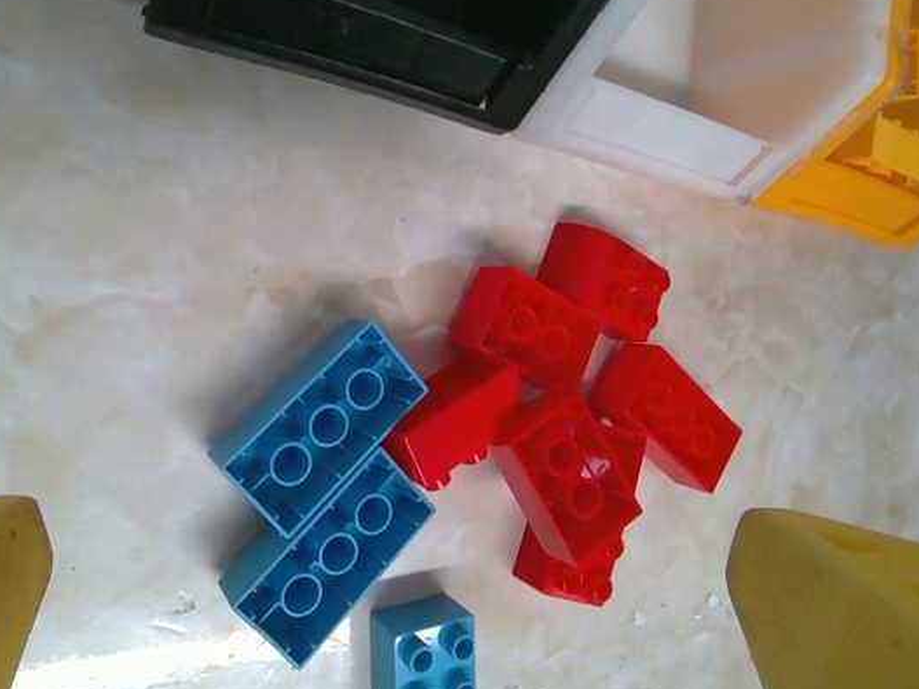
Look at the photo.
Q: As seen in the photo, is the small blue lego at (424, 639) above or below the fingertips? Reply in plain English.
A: In the photo, the small blue lego at (424, 639) is below the fingertips.
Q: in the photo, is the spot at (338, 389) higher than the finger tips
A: Yes.
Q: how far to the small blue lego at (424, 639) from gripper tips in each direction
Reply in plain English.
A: The move is 1.2 cm to the right, 13.5 cm down and 8.5 cm forward.
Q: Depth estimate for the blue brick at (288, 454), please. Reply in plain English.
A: Its depth is about 21.1 cm.
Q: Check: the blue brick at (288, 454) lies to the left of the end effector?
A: Yes.
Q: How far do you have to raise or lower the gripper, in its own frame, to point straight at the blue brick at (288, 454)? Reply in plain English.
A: The up/down offset of the blue brick at (288, 454) from the tool axis, in the gripper's own frame, is 6.7 cm down.
